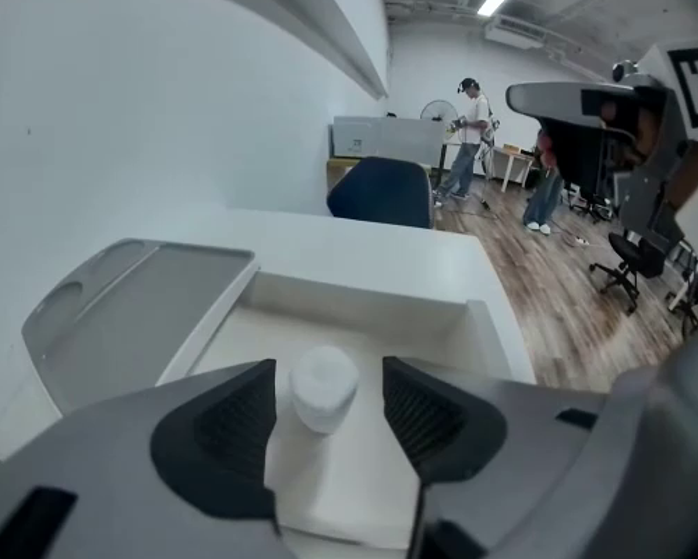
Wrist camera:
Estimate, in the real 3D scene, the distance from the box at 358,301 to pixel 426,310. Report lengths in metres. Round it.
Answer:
The distance is about 0.06 metres.
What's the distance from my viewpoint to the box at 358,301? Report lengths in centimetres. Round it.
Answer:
19 centimetres from the camera.
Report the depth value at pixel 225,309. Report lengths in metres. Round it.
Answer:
Roughly 0.14 metres.
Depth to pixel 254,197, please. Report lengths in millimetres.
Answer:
Approximately 587 millimetres.
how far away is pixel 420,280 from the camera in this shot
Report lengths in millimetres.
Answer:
About 298 millimetres.
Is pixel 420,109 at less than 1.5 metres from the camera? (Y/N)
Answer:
N
